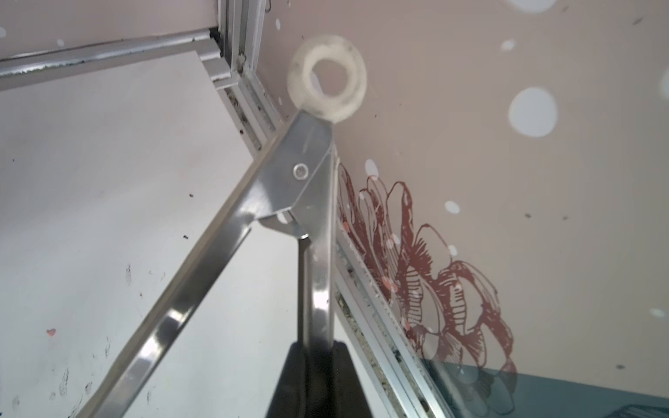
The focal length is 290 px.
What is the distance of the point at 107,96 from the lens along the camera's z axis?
26.5 cm

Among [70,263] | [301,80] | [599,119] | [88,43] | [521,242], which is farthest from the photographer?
[88,43]

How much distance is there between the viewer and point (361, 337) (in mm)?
296

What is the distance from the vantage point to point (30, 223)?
21.5 cm

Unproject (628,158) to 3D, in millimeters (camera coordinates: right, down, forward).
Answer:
(129, -21, 137)

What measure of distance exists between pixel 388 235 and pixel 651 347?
0.180 meters

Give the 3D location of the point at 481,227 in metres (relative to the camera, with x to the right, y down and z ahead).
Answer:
(0.101, 0.011, 0.213)

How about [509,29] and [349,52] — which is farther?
[509,29]

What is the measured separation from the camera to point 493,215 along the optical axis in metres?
0.202

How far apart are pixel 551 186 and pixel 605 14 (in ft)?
0.251

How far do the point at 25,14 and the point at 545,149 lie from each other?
435 millimetres

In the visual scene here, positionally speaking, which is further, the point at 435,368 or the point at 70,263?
the point at 435,368

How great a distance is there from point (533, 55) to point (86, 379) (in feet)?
1.089

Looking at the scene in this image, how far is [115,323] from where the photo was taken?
21.8 cm

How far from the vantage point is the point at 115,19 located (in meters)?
0.295

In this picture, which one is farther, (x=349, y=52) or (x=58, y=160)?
(x=58, y=160)

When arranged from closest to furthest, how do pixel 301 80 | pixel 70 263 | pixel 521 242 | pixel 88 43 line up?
pixel 301 80 < pixel 521 242 < pixel 70 263 < pixel 88 43

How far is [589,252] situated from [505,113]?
82 mm

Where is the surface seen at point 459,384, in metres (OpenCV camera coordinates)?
(0.123, 0.162, 0.315)

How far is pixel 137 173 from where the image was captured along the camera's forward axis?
25.5 cm

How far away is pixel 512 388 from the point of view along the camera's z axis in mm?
258

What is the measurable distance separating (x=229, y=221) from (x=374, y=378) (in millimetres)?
259

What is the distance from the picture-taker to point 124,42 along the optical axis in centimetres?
30.5
